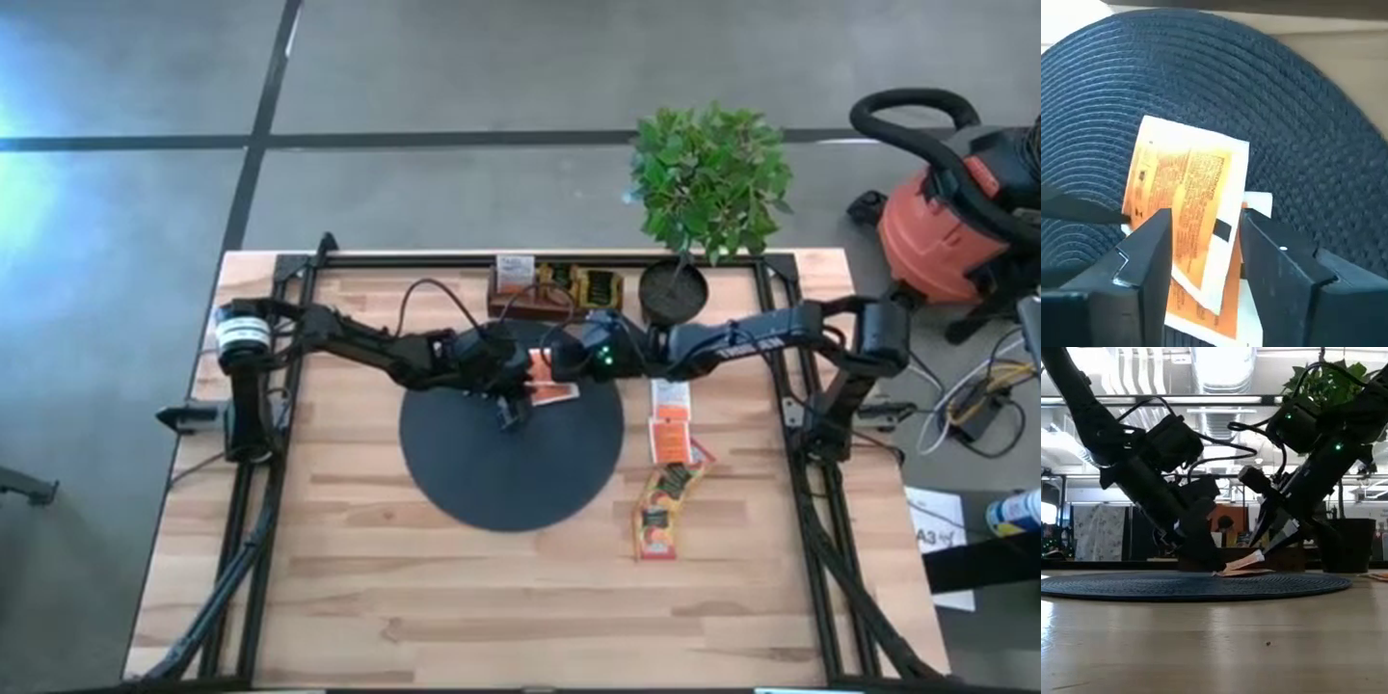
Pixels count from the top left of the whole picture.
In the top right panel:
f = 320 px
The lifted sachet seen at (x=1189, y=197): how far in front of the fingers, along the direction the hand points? 0.032 m.
